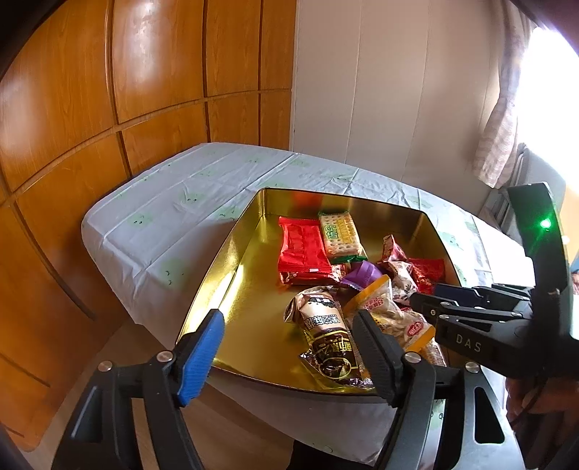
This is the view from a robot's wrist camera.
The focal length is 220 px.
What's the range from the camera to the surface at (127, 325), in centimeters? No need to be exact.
Estimated at 72 centimeters.

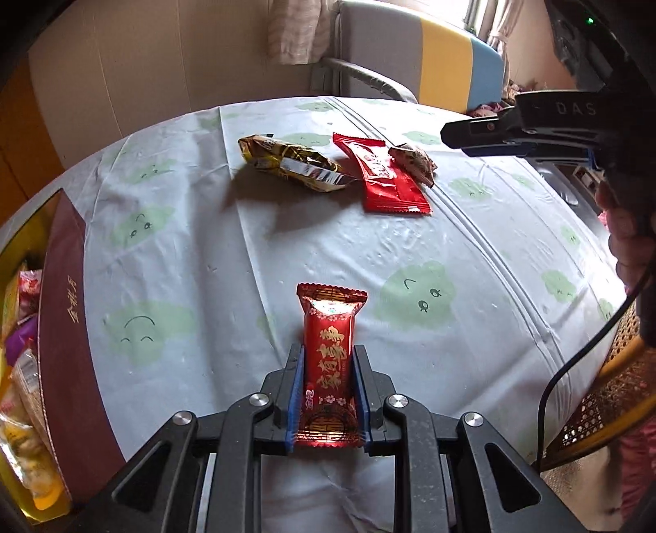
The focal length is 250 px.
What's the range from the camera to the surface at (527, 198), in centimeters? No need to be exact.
Estimated at 27 centimeters.

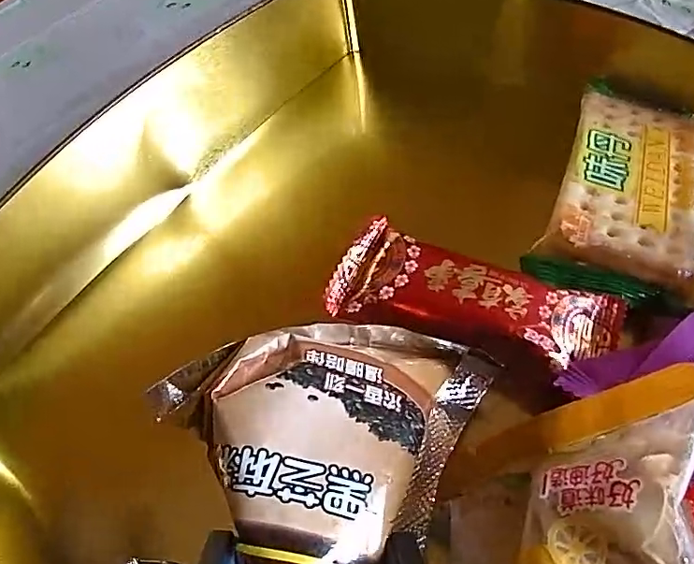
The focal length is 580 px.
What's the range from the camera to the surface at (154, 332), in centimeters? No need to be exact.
Estimated at 18 centimeters.

